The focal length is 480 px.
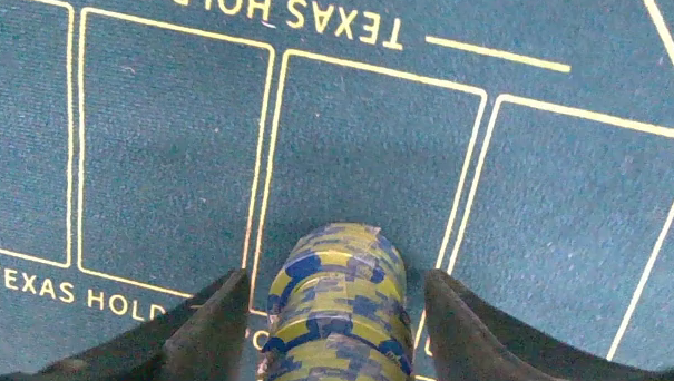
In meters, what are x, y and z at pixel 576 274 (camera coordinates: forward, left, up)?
(0.148, -0.076, -0.027)

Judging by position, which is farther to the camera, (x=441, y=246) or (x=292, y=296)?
(x=441, y=246)

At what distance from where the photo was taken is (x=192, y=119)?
151 millimetres

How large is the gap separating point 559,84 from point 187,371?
12.0 centimetres

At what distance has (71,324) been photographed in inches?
7.00

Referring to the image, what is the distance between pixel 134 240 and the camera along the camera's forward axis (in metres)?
0.165

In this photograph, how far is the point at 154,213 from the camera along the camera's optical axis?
0.529 ft

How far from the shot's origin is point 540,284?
0.494 feet

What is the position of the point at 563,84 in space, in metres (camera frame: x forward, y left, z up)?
(0.134, -0.064, 0.030)

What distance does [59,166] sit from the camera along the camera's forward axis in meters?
0.162

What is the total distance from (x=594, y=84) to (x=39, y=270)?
194 mm

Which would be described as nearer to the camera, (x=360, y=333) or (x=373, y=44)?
(x=360, y=333)

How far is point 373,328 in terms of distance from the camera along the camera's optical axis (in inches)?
4.43

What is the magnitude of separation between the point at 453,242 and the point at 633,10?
3.17 inches

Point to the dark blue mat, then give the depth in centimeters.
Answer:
[94,142], 15.7 centimeters

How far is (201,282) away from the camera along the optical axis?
0.166m

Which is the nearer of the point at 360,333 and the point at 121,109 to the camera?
the point at 360,333
